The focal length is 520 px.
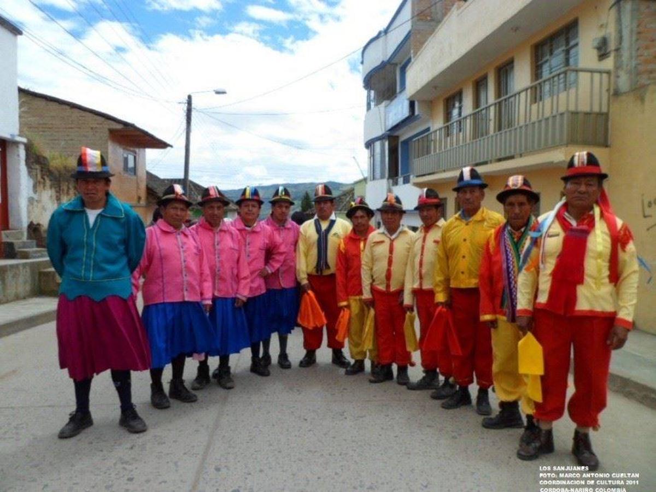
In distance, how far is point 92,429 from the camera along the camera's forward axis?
4086mm

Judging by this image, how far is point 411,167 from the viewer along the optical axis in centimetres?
2152

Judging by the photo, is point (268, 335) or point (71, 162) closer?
point (268, 335)

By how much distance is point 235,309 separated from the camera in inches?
204

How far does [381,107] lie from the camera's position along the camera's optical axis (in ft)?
77.8

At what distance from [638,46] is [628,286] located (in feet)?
20.0

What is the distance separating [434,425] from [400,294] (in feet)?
4.48

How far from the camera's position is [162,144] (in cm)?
2309

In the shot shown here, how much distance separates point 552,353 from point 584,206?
3.22ft

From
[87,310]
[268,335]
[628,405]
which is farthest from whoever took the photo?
[268,335]

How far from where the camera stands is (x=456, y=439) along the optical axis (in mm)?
3895

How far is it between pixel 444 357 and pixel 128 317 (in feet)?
8.82

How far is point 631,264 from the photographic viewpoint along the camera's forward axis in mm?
3248

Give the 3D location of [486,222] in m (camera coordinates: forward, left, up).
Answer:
(4.38, -1.33, 0.20)

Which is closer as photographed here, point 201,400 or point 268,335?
point 201,400

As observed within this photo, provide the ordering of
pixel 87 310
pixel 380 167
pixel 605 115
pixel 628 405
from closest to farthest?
pixel 87 310, pixel 628 405, pixel 605 115, pixel 380 167

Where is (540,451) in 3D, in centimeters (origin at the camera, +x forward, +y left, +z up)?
(359, -147, -142)

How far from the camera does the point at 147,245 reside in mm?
4477

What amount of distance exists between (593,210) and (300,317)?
3267mm

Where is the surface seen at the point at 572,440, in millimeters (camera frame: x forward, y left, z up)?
(3768, -1766, -1407)

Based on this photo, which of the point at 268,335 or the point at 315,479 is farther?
the point at 268,335

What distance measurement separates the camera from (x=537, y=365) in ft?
11.2

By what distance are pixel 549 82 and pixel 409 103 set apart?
355 inches
